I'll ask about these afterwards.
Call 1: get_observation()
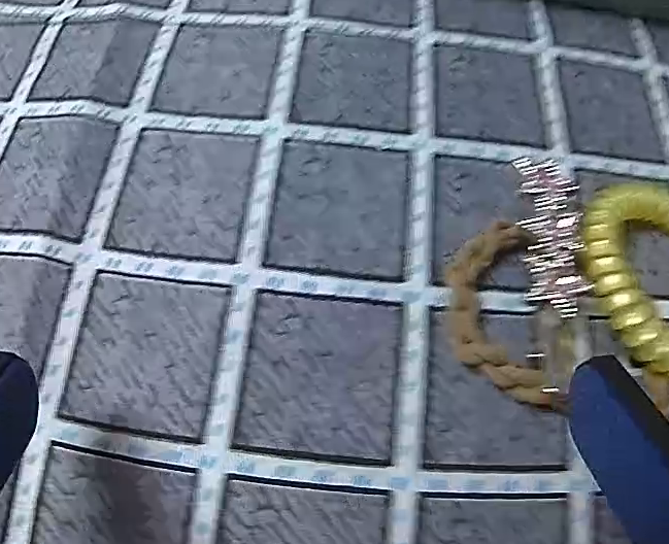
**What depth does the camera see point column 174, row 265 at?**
Around 5.7 inches.

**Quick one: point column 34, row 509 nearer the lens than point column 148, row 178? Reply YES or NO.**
YES.

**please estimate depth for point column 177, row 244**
Around 5.8 inches.

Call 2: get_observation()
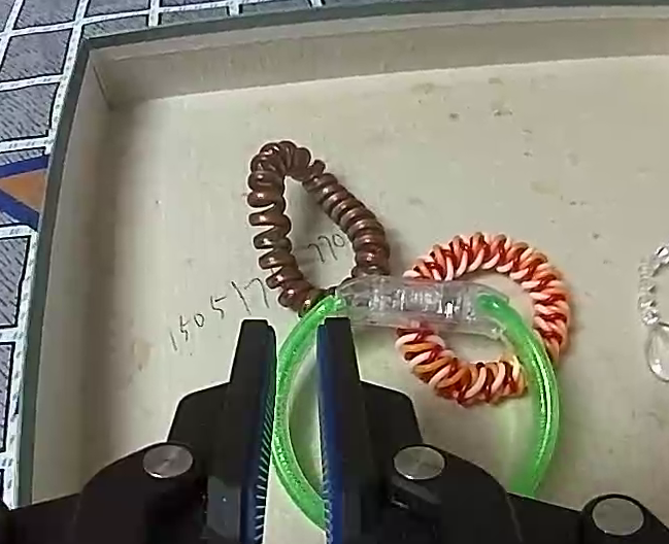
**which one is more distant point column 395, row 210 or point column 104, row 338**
Point column 395, row 210.

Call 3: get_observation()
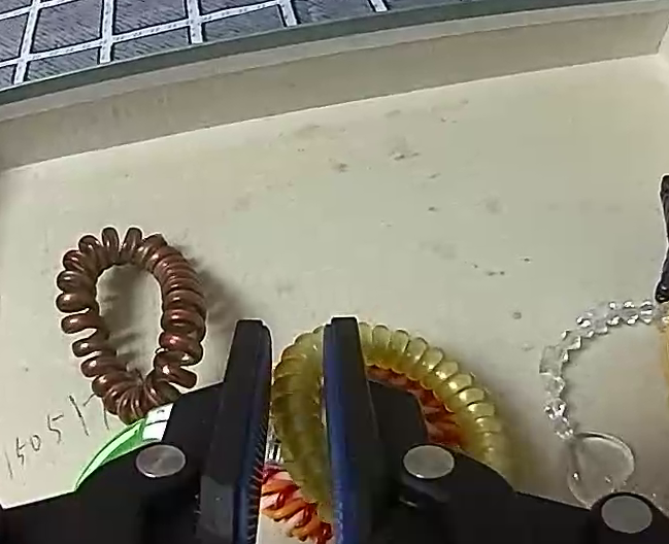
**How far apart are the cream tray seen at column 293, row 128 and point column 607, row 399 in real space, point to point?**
Around 5.2 inches.

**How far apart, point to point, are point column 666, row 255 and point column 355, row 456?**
Around 4.9 inches.

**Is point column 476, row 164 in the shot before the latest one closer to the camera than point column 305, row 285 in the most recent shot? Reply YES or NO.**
NO.

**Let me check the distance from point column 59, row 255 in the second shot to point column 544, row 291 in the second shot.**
Around 5.7 inches.

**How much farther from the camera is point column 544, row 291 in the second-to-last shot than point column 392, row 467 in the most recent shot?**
4.0 inches.

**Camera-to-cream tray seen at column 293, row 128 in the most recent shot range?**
Around 8.2 inches.

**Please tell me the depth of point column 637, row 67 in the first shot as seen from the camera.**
Around 7.2 inches.

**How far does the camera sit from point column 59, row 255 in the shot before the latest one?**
Around 6.8 inches.

